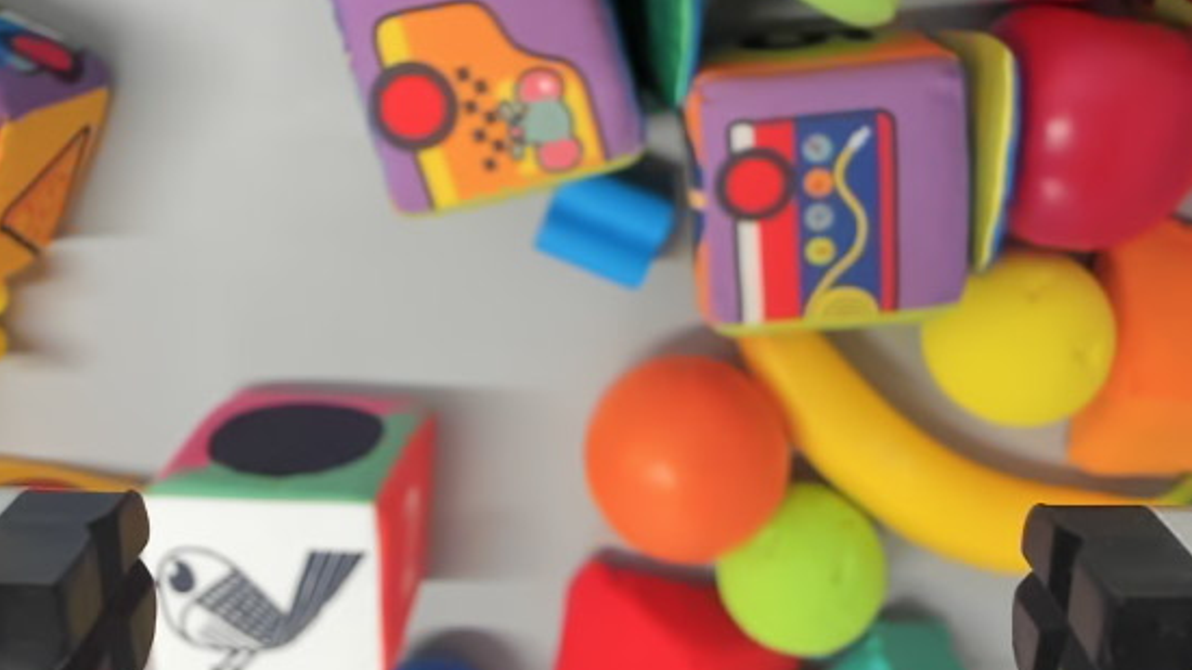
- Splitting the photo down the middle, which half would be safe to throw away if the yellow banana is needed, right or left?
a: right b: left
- b
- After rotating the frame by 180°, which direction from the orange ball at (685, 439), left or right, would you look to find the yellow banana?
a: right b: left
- b
